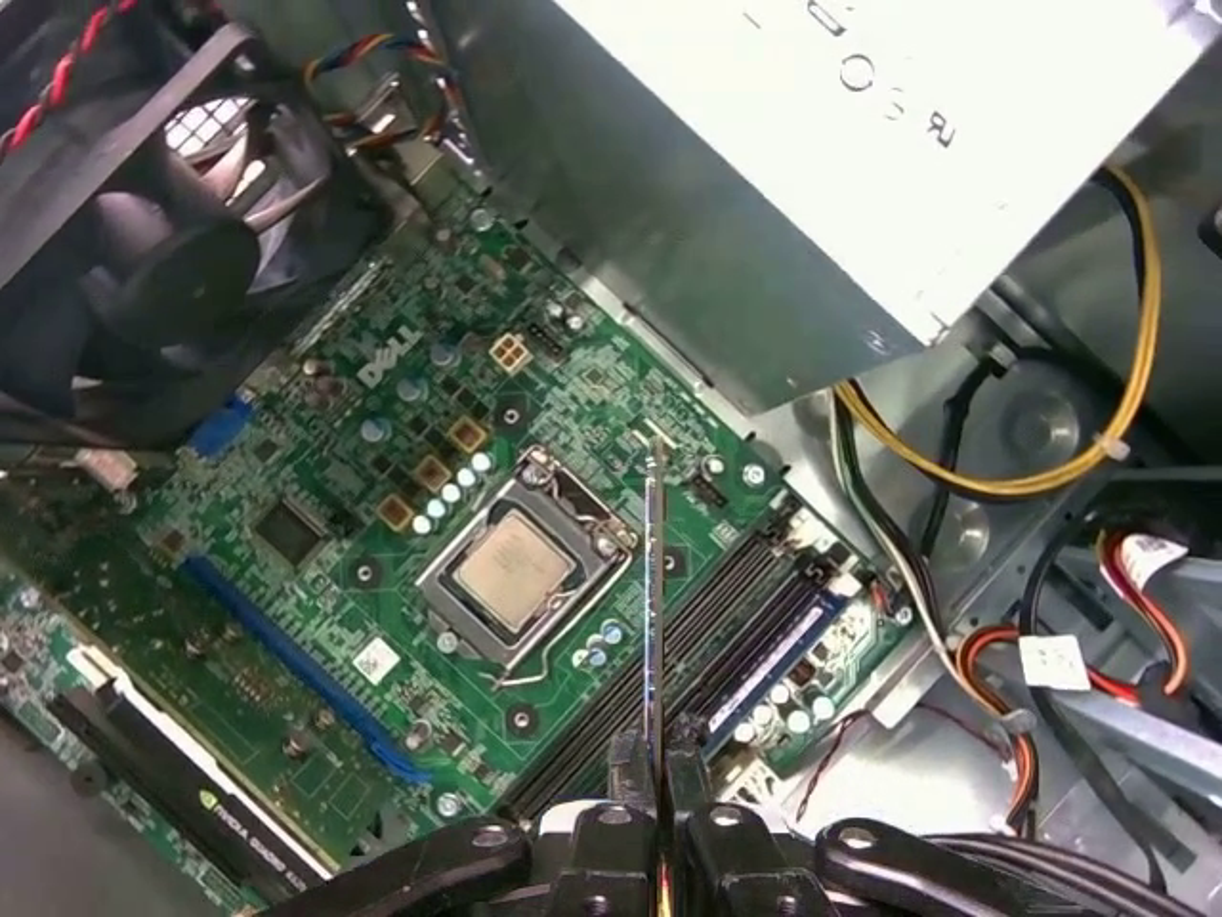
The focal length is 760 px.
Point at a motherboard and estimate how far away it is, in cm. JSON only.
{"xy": [354, 612], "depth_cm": 26.5}
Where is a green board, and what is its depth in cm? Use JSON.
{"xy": [354, 411], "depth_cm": 26.7}
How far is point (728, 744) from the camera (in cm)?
26.1
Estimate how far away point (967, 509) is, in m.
0.282
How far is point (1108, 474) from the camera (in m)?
0.275
